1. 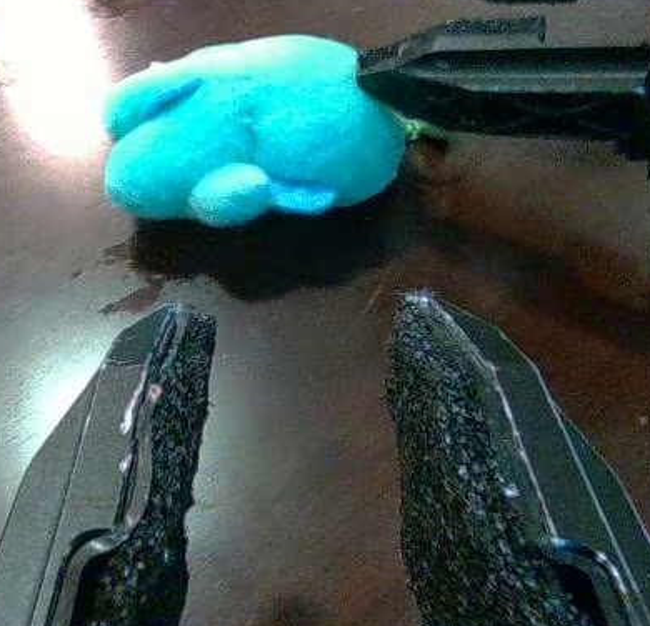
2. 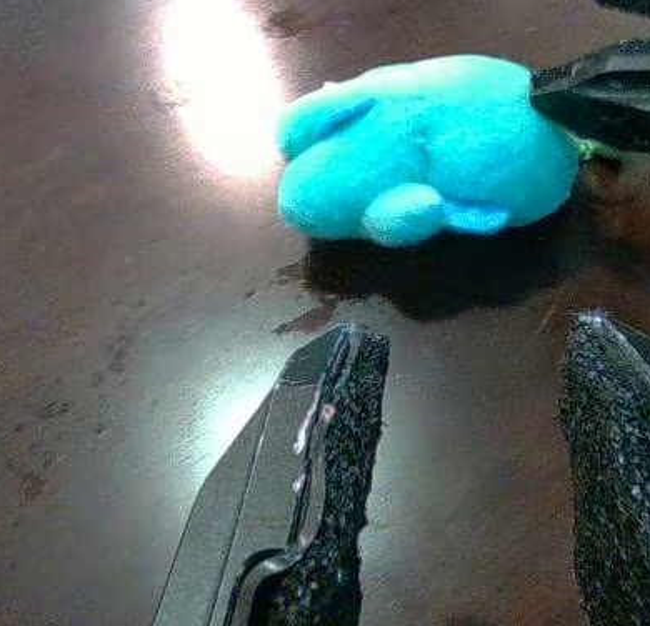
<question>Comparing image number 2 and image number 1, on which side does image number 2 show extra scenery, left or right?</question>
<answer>Left</answer>
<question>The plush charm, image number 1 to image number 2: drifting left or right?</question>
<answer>Right</answer>
